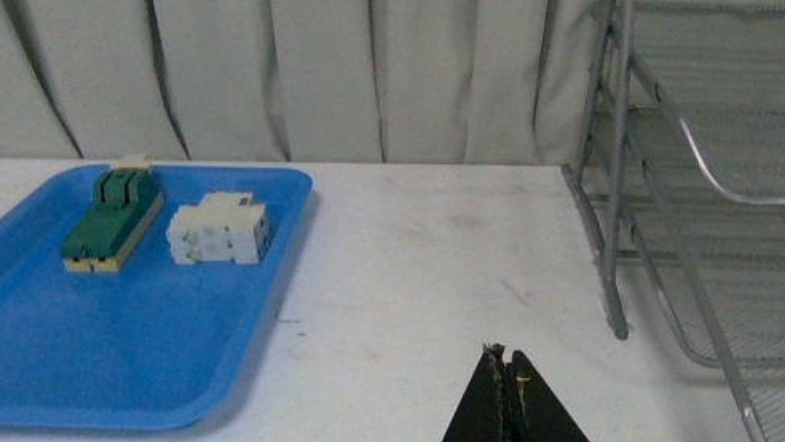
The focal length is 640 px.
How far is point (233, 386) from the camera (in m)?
0.442
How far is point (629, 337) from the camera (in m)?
0.490
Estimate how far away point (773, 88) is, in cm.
64.5
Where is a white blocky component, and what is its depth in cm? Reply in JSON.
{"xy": [220, 230], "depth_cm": 55.0}
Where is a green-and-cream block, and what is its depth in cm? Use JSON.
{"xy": [109, 224], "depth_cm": 56.3}
